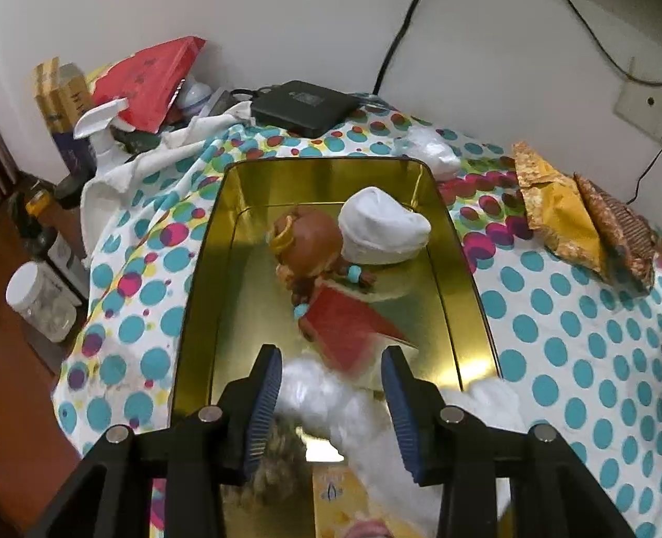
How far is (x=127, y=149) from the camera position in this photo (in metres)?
0.368

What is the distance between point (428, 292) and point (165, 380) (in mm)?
192

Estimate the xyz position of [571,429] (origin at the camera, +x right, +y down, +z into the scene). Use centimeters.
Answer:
(17.1, 11.5, 15.9)

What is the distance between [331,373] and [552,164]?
40.3 centimetres

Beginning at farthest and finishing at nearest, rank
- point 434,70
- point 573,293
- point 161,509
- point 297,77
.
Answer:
point 297,77 → point 434,70 → point 573,293 → point 161,509

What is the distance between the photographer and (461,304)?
0.182 m

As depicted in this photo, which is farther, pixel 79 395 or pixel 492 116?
pixel 492 116

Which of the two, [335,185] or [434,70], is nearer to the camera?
[335,185]

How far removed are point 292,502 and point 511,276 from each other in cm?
23.1

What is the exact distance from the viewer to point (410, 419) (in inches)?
3.05

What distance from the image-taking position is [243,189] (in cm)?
25.0

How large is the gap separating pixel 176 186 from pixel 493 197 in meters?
0.332

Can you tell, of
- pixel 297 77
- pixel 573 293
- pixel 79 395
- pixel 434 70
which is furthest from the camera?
pixel 297 77

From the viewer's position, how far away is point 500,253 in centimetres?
25.2

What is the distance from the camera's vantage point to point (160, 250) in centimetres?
24.9

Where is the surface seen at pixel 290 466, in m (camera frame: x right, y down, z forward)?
(-0.018, 0.087, 0.122)

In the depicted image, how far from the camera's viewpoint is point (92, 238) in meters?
0.283

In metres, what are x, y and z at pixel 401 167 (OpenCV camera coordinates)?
(0.055, -0.079, 0.238)

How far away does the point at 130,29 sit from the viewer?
0.392 m

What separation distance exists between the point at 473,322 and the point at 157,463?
0.163m

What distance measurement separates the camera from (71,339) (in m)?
0.347

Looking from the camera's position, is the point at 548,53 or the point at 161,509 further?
the point at 548,53

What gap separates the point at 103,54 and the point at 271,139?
559mm
